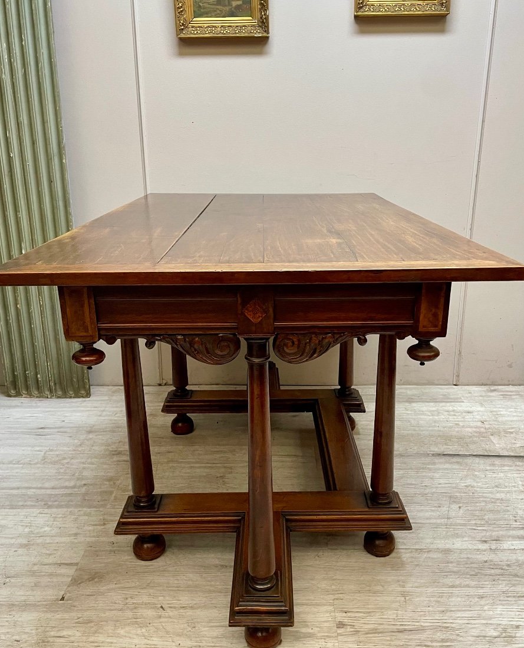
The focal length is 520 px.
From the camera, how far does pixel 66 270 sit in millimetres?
1053

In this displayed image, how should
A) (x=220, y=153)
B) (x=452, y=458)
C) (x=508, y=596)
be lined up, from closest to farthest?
1. (x=508, y=596)
2. (x=452, y=458)
3. (x=220, y=153)

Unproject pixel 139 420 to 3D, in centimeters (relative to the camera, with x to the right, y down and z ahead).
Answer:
(-36, 28, 155)

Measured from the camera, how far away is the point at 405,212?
182 cm

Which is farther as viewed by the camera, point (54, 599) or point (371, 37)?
point (371, 37)

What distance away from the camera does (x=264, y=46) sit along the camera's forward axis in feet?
7.76

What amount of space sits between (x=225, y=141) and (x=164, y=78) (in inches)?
15.5

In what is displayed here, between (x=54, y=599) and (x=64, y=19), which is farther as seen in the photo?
(x=64, y=19)

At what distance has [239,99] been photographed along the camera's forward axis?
95.7 inches

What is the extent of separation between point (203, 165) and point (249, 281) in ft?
5.43

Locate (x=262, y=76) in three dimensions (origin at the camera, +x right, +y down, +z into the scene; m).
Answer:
(0.00, -1.16, 2.40)

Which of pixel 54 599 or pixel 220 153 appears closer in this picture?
pixel 54 599

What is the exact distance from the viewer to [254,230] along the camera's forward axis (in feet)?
4.82

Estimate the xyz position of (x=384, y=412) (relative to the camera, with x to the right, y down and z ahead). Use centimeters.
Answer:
(36, 26, 153)

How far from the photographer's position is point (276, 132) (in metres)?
2.47

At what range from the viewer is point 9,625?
1382 mm

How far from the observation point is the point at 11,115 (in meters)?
2.36

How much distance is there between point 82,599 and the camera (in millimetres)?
1459

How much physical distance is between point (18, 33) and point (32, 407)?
5.69 ft

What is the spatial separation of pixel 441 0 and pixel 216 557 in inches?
96.1

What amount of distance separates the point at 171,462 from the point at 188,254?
121 cm

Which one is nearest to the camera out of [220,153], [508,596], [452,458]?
[508,596]

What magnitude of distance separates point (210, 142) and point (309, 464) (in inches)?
61.2
